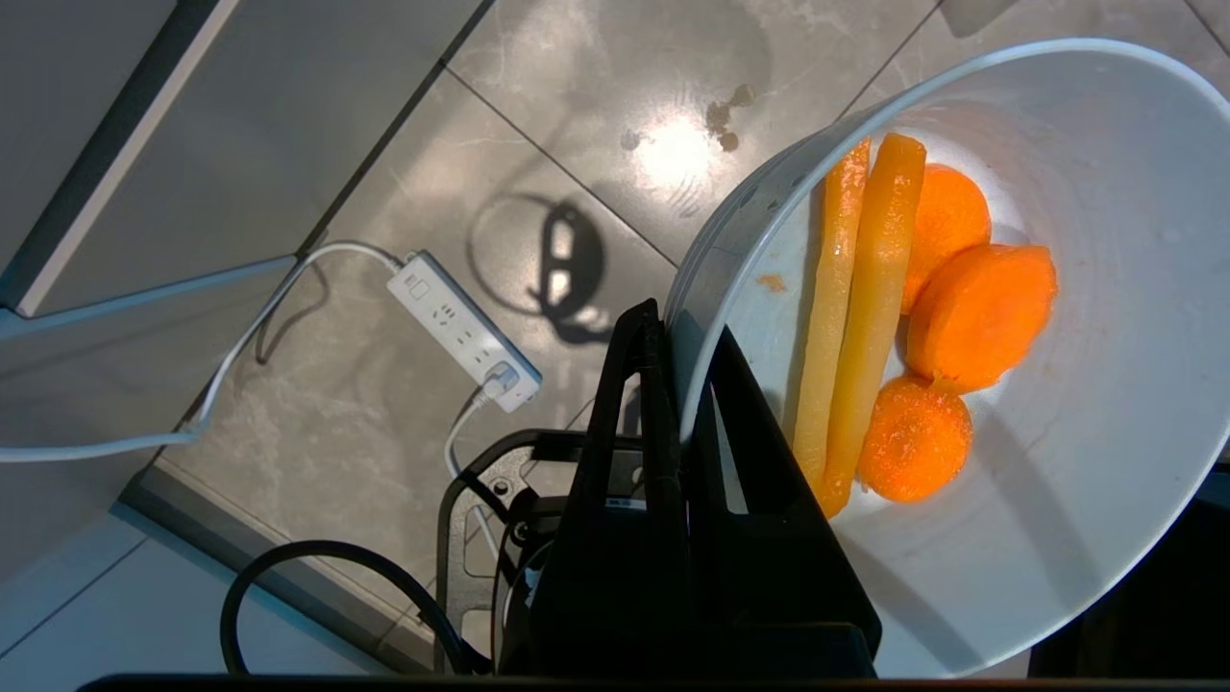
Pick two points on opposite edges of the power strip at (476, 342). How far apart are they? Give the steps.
Physical size: about 20.8 cm
Opposite edges: (404, 267), (530, 398)
Size in the image = sqrt((530 - 404)^2 + (398 - 267)^2) = 182 px
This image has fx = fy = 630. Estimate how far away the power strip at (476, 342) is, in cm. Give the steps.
Depth = focal length * physical size / size in the image = 630 * 20.8 / 182 = 72.0 cm
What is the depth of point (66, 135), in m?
0.265
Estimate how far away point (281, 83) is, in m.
0.380
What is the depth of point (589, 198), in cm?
72.4
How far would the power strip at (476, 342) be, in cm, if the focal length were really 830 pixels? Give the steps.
Depth = focal length * physical size / size in the image = 830 * 20.8 / 182 = 94.9 cm
